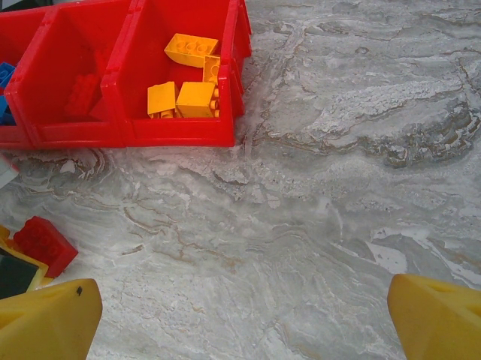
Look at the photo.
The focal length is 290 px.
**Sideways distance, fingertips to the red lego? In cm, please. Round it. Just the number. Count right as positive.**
-20

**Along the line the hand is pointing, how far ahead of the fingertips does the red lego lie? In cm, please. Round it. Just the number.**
17

